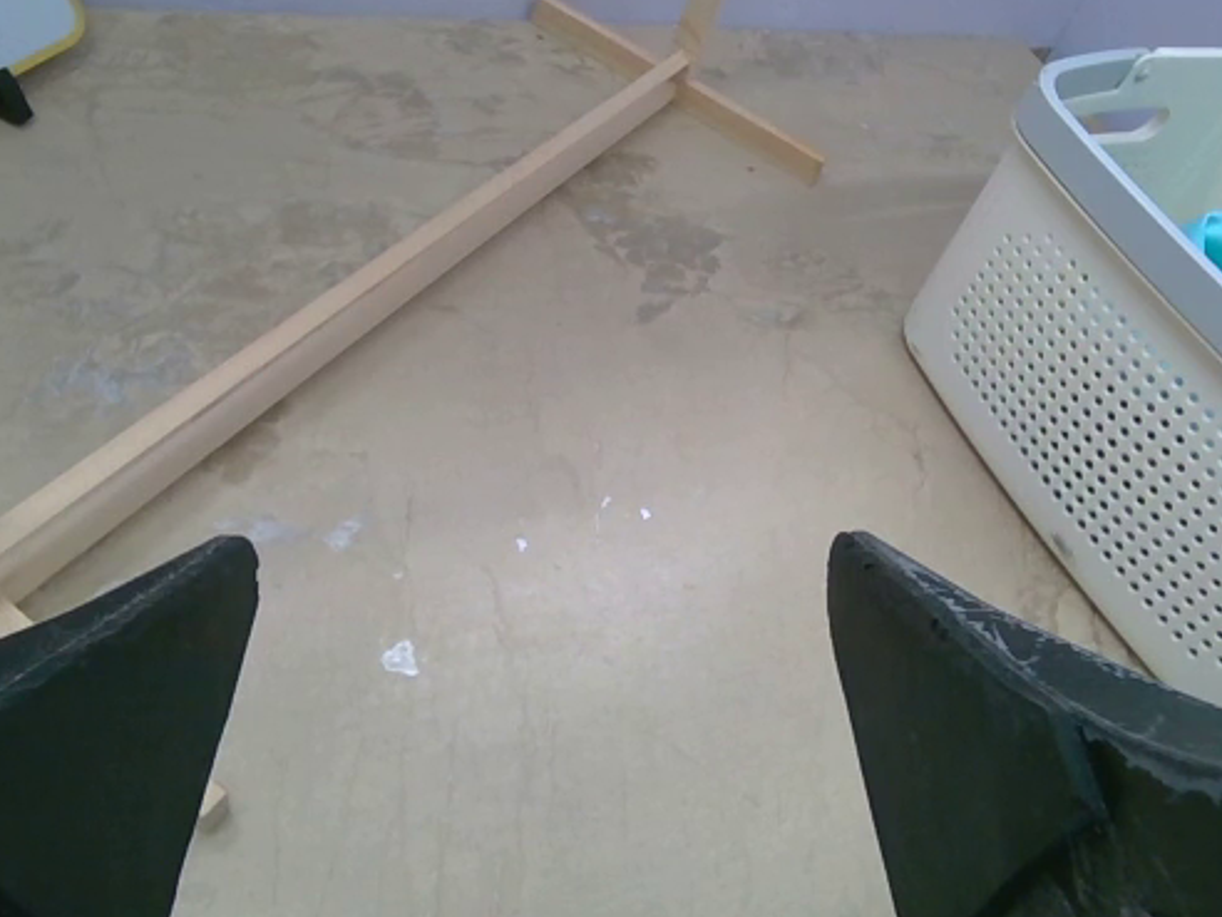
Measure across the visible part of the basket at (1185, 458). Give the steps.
Real span ~ 35.2 cm
Edge pixels: (1141, 50), (1141, 657)
Apparent span = 657 - 50 = 607 px
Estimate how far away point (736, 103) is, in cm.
75.0
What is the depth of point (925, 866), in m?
0.107
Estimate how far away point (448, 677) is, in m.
0.435
